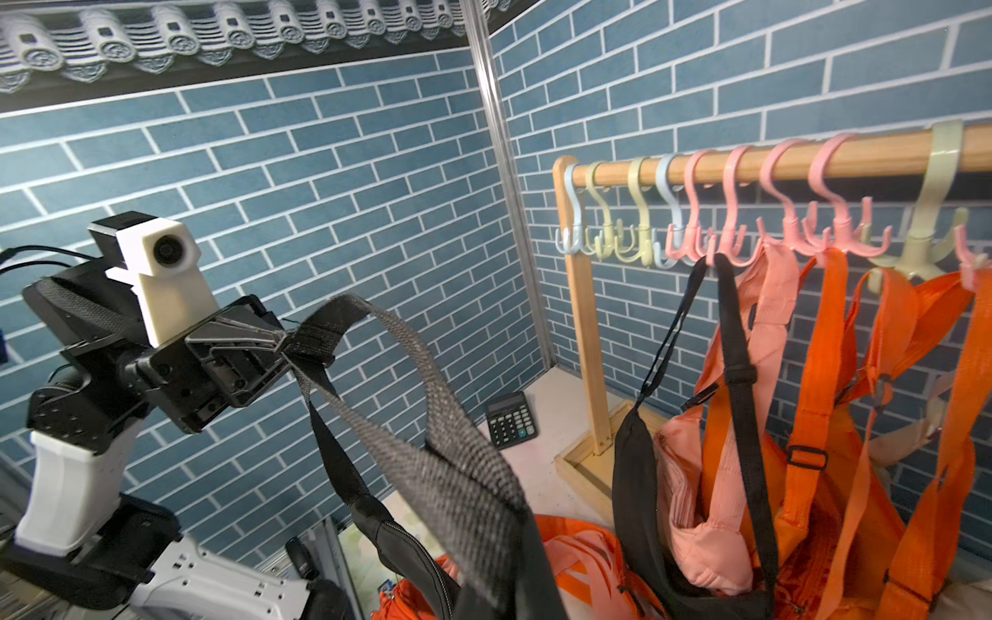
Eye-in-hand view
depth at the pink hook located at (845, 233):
325 millimetres
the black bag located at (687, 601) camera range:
422 millimetres
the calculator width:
118 millimetres
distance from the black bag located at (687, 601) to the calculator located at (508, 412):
557 millimetres
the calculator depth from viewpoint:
932 millimetres
